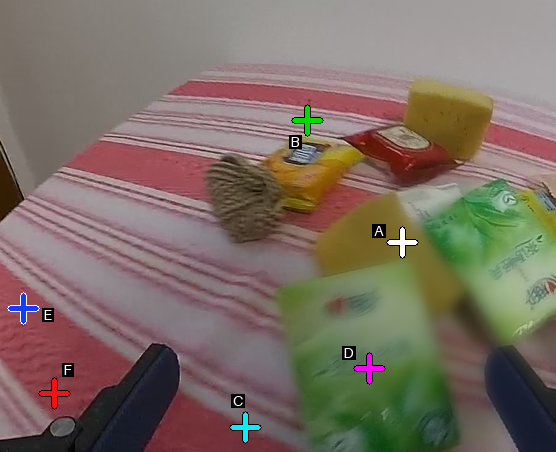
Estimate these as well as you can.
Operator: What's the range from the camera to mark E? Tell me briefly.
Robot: Looks like 20.7 centimeters.
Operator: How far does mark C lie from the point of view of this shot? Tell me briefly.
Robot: Depth: 14.0 centimeters.
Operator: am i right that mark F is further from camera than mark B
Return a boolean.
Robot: false
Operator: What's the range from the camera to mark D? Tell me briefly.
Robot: About 11.4 centimeters from the camera.
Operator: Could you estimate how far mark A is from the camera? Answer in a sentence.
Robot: The camera is 16.3 centimeters from mark A.
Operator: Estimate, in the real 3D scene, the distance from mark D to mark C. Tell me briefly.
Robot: Roughly 6.3 centimeters in a straight line.
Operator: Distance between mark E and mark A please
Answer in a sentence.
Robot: I'd say 23.9 centimeters.
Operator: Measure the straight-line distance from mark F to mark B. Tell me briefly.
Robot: About 30.4 centimeters apart.
